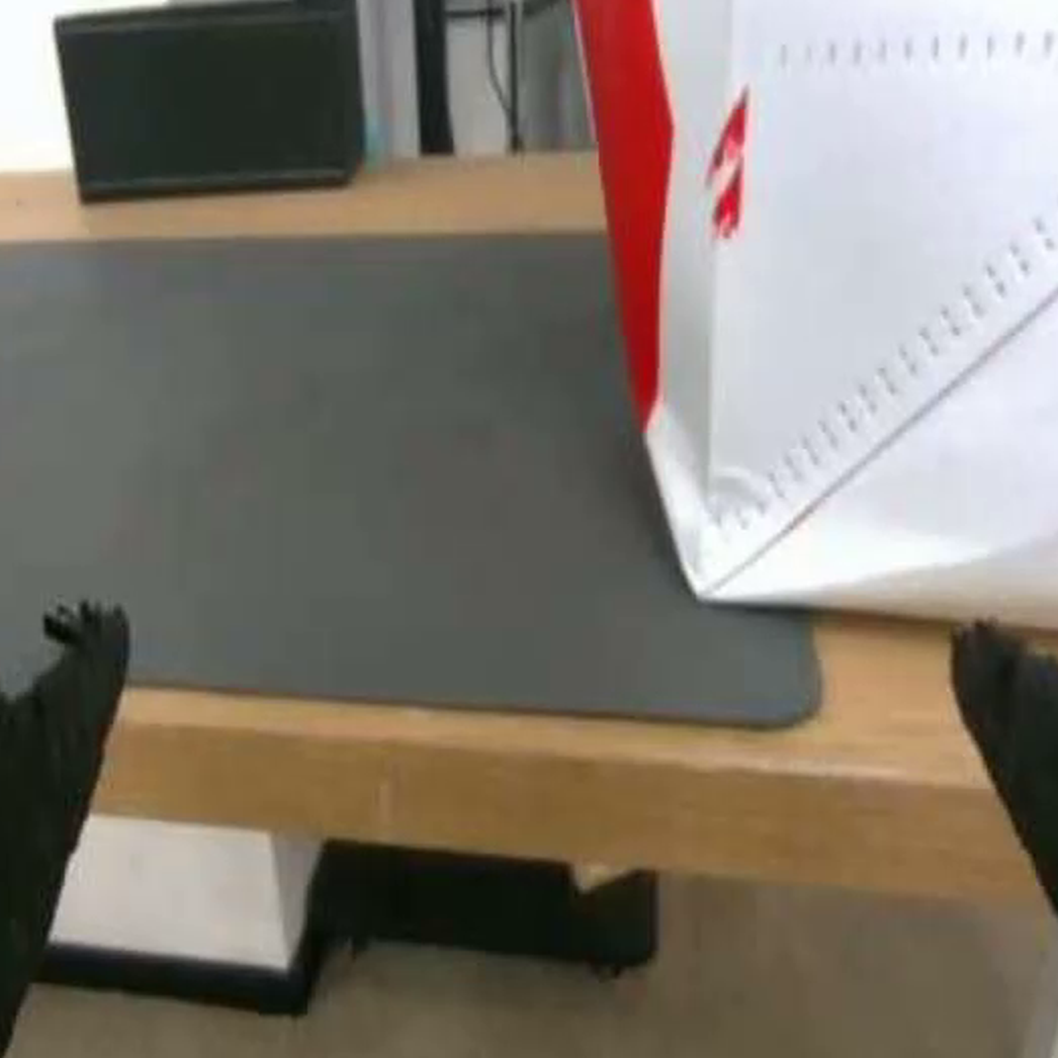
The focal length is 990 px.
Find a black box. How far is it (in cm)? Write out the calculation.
Location: (193, 100)
Edge pixels: (68, 108), (361, 88)
Size in pixels = √((361 − 68)² + (108 − 88)²) = 294 px
Actual size ≈ 21.0 cm
Depth = focal length × actual size ÷ size in pixels = 990 × 21.0 ÷ 294 = 70.7 cm
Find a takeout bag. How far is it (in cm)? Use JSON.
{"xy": [1016, 221], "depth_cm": 19.5}
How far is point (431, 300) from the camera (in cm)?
47.2
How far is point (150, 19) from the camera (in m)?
0.685
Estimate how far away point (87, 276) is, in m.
0.537
